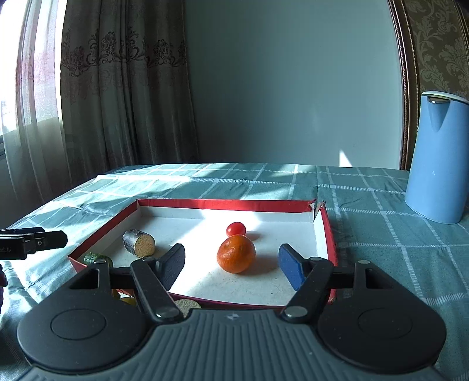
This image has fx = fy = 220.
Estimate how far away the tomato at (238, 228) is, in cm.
30.1
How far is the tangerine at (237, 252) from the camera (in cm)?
24.2
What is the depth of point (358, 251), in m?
0.24
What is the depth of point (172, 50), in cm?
114.9
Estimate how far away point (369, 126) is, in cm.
81.8
